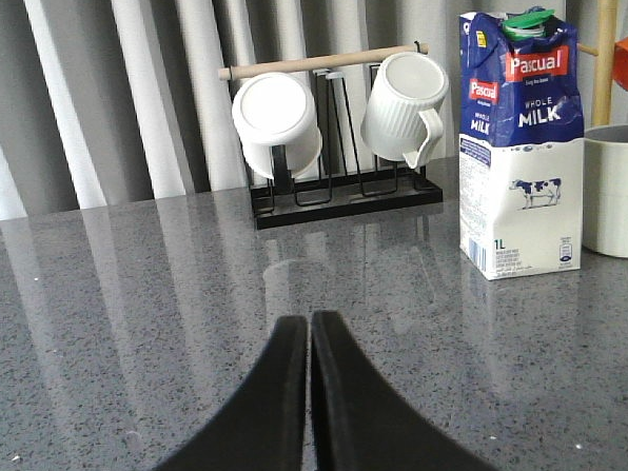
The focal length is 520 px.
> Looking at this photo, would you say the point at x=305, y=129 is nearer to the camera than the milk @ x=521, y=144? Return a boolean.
False
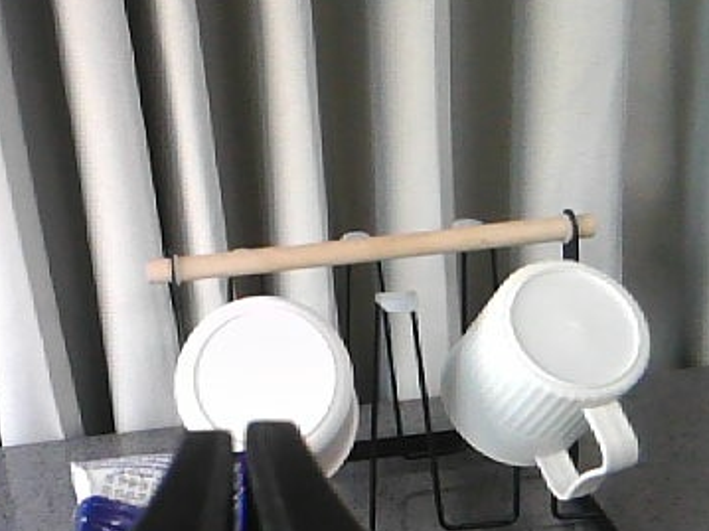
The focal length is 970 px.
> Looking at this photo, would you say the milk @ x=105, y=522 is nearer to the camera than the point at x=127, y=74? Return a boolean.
True
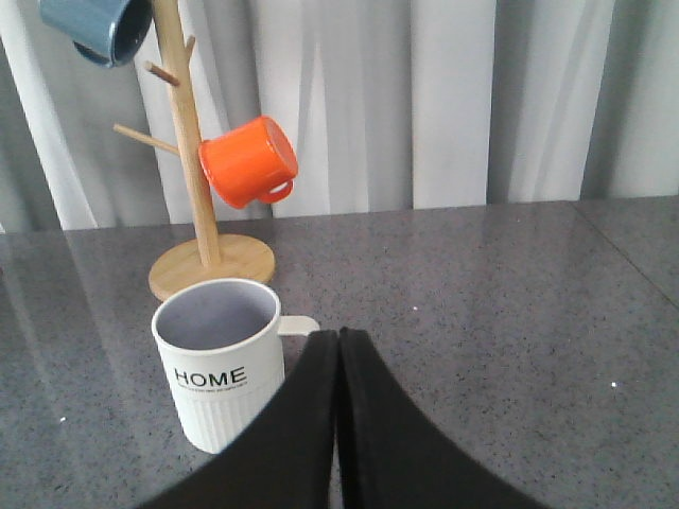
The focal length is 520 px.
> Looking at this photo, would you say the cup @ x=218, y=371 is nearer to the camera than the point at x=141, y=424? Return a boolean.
True
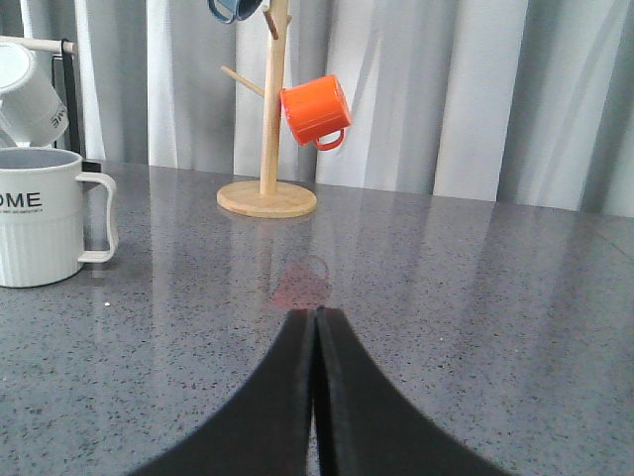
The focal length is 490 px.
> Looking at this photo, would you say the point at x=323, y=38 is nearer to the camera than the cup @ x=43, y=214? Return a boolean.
False
